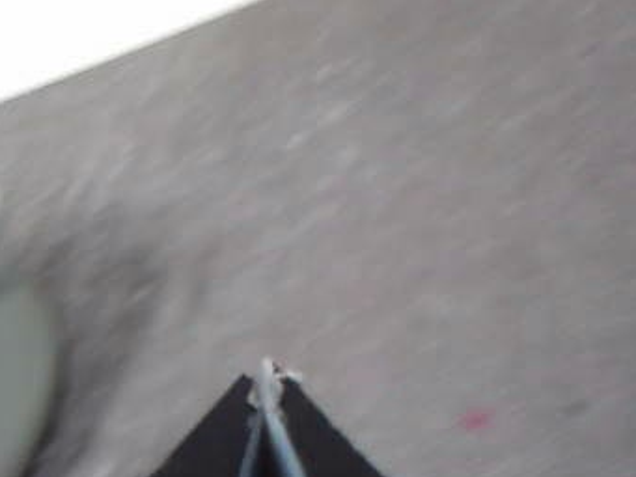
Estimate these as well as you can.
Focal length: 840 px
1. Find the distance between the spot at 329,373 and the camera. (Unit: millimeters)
384 millimetres or so.
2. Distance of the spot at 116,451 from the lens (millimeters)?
Roughly 401 millimetres.
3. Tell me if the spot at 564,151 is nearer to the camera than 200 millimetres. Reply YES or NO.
NO
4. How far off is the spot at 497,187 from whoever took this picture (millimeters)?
The depth is 435 millimetres.
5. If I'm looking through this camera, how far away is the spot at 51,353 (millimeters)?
433 millimetres or so.
